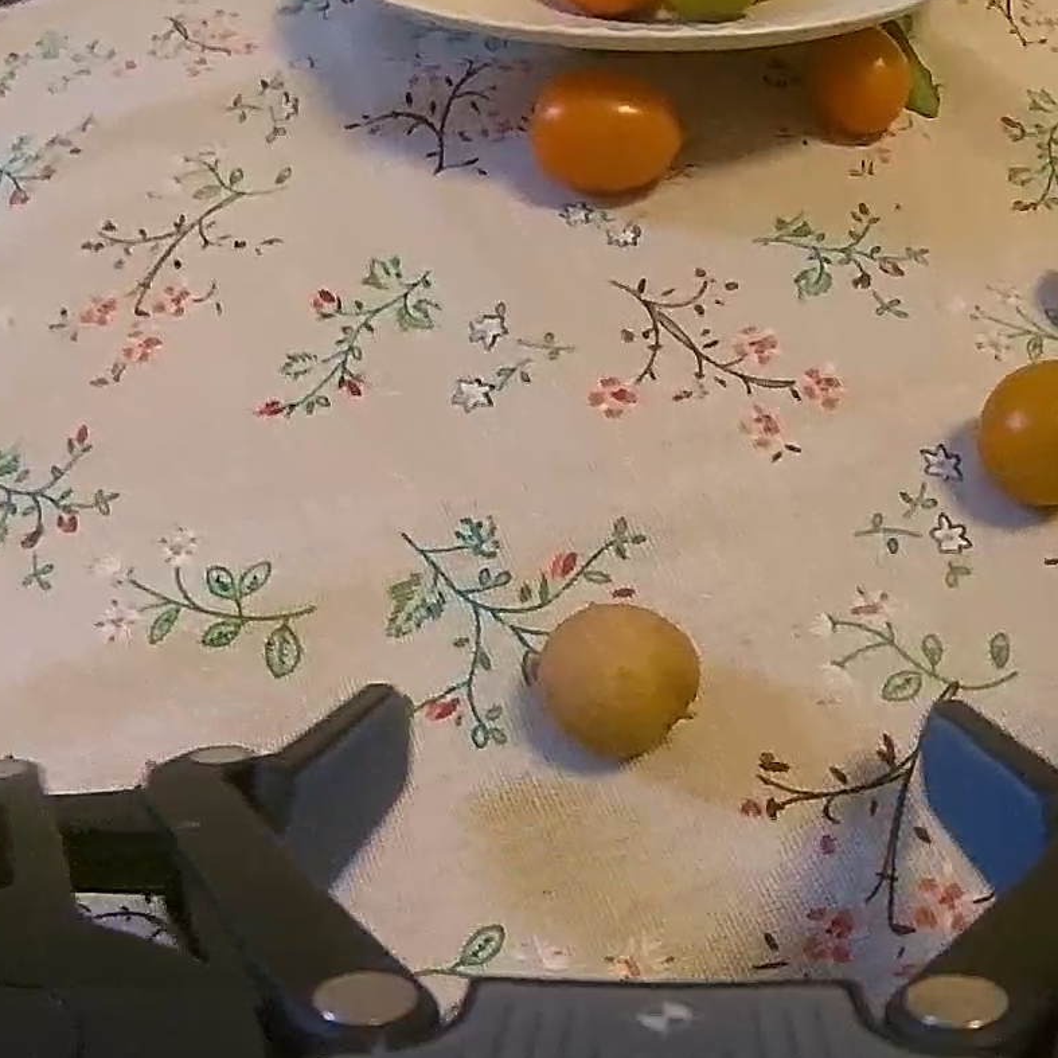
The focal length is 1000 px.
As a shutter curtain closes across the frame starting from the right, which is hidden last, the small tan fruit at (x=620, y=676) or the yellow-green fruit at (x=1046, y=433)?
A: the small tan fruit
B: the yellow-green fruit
A
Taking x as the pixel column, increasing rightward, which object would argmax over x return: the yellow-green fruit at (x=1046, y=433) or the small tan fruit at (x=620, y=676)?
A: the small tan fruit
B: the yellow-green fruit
B
